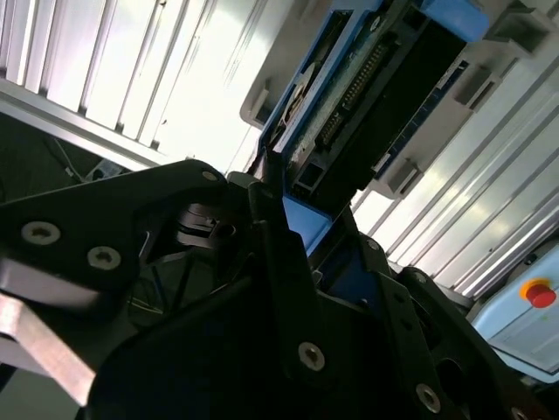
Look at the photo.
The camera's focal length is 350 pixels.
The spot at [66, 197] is 299 millimeters above the work surface.
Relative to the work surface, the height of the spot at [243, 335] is 319 millimeters.
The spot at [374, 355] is 314 millimeters above the work surface.
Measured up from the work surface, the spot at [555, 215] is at 0 millimeters.
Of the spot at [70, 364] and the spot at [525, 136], the spot at [70, 364] is higher.
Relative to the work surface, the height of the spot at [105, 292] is 320 millimeters.
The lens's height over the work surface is 366 millimeters.
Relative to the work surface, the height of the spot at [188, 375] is 330 millimeters.
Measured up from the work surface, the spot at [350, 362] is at 318 millimeters.
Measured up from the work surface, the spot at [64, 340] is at 326 millimeters.
